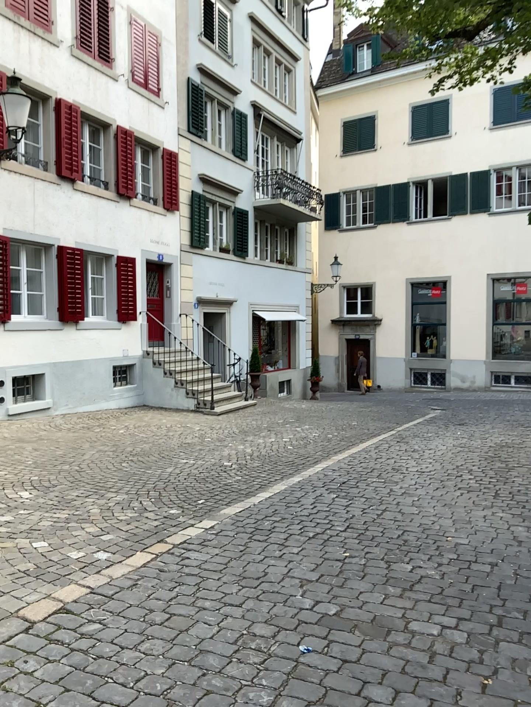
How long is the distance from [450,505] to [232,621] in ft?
8.67

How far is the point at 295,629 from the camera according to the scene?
284cm

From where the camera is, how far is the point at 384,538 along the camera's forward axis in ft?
13.6

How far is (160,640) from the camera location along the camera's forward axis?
274 centimetres

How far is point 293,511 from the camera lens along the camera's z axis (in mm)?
4805

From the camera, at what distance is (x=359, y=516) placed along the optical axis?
4656mm

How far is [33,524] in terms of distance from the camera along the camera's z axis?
4.28 m

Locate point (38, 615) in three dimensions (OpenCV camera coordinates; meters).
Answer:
(-1.14, 1.33, 2.95)

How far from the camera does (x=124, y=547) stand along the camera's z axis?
393cm

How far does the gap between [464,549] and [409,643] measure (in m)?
1.39

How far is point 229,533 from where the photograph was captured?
4.26 metres

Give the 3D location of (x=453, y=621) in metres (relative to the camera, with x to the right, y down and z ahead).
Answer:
(0.93, 1.34, 2.93)

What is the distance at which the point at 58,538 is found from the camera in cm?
403

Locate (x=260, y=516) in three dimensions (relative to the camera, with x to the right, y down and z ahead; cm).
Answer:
(-5, 131, 466)
